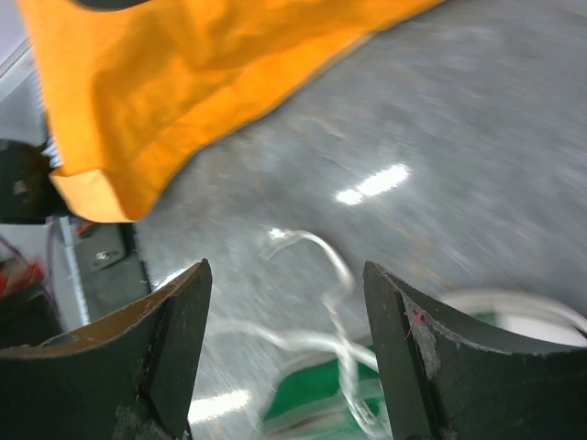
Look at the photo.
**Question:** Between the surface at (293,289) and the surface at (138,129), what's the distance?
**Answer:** 22.2 cm

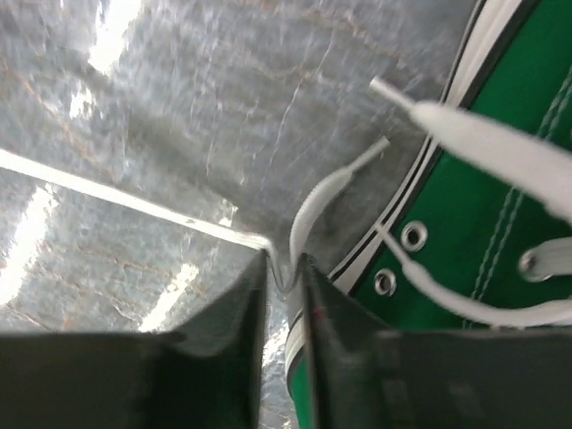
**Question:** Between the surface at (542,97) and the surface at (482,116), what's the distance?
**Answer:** 1.3 cm

